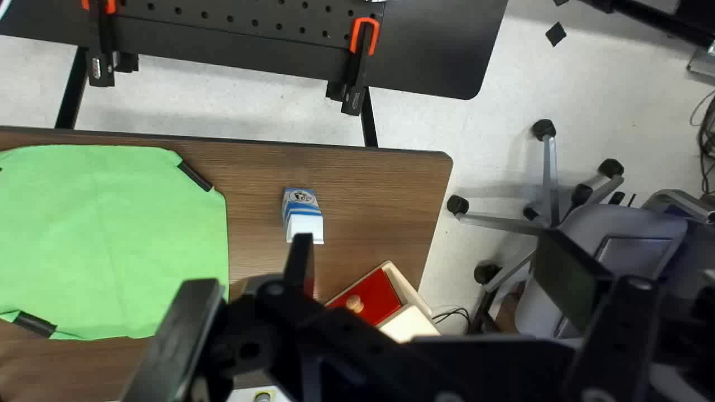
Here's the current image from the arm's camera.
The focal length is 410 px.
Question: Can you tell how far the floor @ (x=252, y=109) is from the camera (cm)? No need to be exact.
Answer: About 117 centimetres.

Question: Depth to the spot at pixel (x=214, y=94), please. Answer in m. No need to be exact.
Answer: It's roughly 1.13 metres from the lens.

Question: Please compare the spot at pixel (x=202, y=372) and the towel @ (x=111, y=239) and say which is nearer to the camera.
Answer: The closer one is the spot at pixel (x=202, y=372).

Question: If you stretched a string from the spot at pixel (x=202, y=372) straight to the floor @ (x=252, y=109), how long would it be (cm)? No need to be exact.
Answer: Straight line: 115 centimetres.

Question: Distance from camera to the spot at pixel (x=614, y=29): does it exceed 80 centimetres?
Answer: yep

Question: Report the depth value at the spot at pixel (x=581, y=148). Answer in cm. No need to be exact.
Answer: Depth: 152 centimetres.

